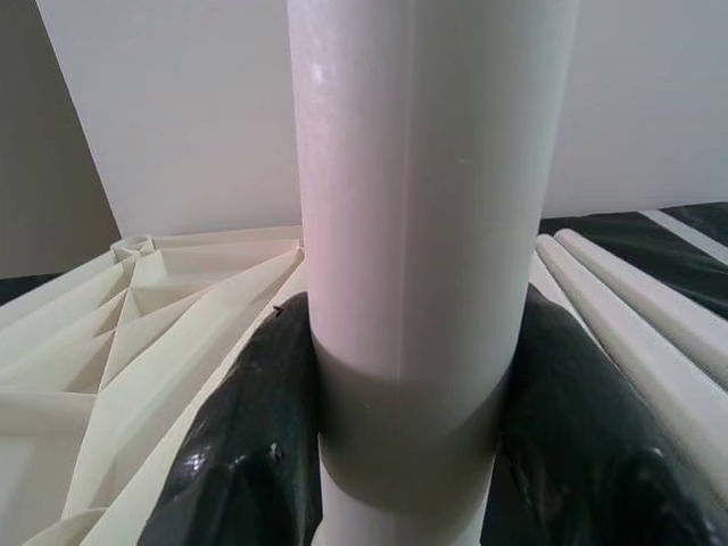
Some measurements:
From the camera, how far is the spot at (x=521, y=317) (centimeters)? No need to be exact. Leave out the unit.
7

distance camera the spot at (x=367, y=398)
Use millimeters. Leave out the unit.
68

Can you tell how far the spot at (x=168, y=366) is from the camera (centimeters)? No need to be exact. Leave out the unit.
32

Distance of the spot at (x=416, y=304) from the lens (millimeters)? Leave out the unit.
60

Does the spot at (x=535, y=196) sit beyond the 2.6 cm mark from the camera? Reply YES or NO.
YES

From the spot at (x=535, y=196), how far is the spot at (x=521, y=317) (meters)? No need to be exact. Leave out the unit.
0.02

